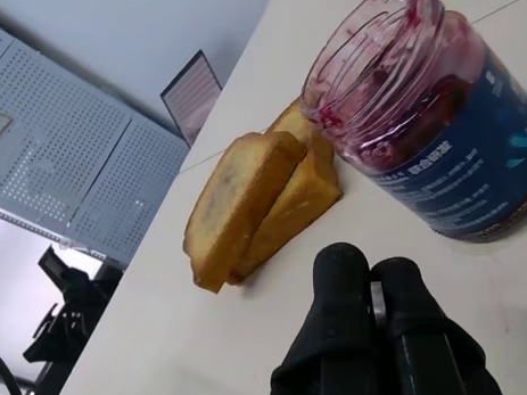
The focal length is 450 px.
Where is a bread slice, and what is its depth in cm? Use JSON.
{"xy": [252, 173], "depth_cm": 29.2}
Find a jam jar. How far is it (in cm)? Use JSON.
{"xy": [409, 92], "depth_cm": 12.4}
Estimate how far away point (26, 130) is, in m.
1.249
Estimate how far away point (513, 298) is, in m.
0.149
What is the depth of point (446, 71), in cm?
12.3
